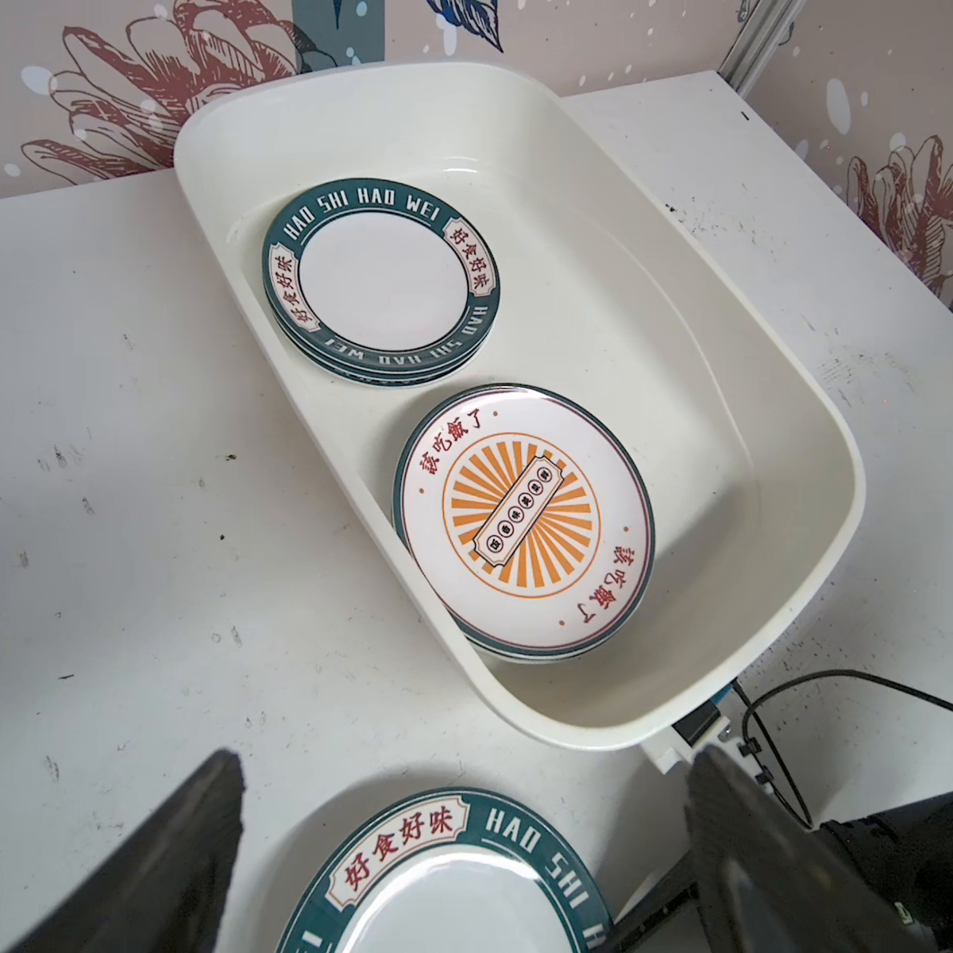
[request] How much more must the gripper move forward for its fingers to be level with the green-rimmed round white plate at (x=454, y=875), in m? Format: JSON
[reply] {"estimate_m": 0.098}
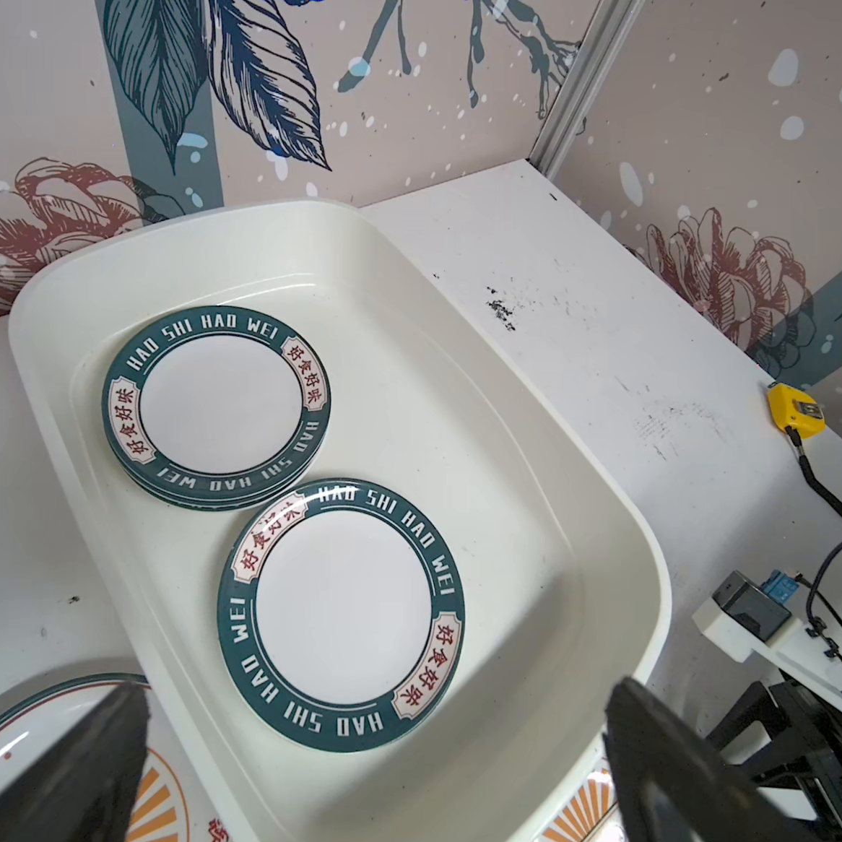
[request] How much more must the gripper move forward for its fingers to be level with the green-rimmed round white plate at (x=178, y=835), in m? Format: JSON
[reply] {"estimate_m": 0.090}
